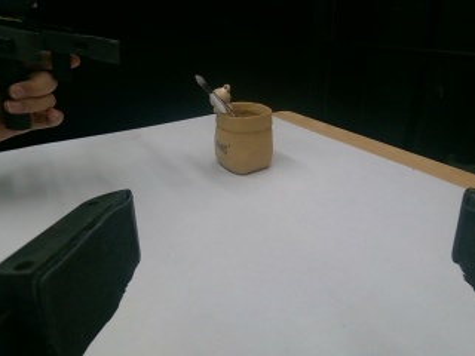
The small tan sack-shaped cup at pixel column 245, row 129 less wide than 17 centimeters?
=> yes
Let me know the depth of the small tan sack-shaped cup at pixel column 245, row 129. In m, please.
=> Depth: 0.396 meters.
